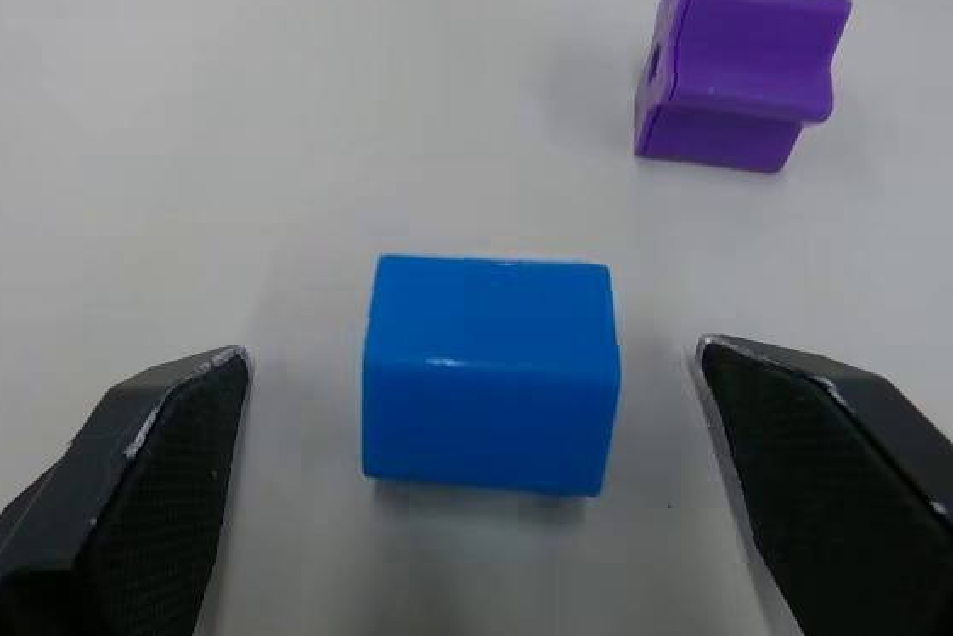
the blue block at column 490, row 373 width estimate = 3 centimetres.
Euclidean the blue block at column 490, row 373–the purple block at column 739, row 72 = 8 centimetres.
the blue block at column 490, row 373 z distance from camera = 8 centimetres.
depth to the purple block at column 739, row 72 = 11 centimetres.
